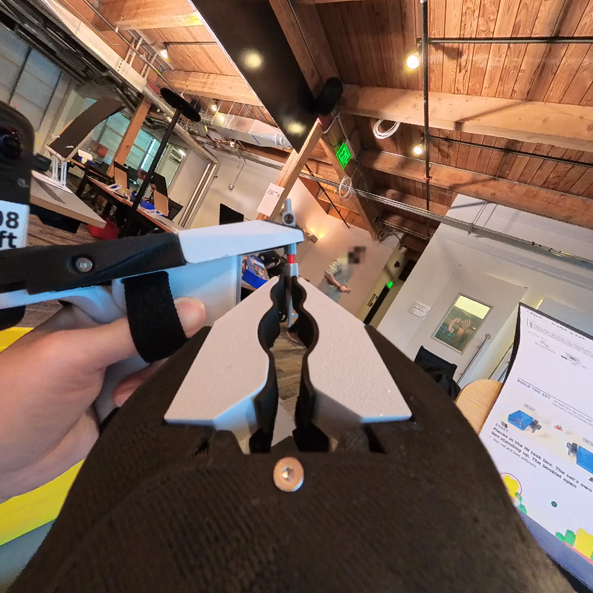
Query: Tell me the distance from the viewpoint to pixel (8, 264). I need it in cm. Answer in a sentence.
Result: Looking through the camera, pixel (8, 264) is about 9.7 cm away.
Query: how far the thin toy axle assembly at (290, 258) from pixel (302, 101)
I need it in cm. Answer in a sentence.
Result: Taking depth into account, the thin toy axle assembly at (290, 258) and pixel (302, 101) are 369.7 cm apart.
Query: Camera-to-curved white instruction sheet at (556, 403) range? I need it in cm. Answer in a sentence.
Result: From the viewpoint of this photo, the curved white instruction sheet at (556, 403) is 38.5 cm away.
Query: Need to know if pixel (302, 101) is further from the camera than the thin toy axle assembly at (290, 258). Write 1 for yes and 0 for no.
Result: 1
